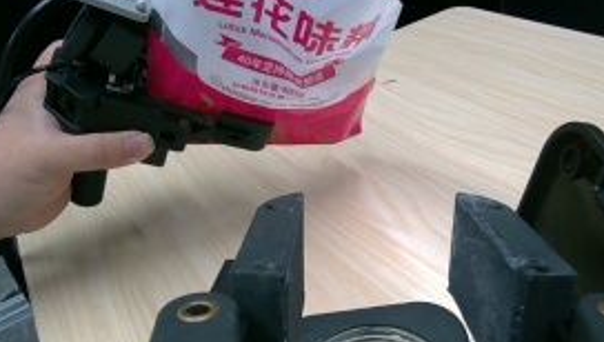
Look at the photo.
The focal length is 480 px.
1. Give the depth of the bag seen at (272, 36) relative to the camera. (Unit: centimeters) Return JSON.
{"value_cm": 26}
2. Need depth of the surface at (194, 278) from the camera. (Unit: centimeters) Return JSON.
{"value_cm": 33}
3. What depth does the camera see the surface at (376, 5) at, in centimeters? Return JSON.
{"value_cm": 25}
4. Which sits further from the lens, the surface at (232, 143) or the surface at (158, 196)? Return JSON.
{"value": "surface at (158, 196)"}
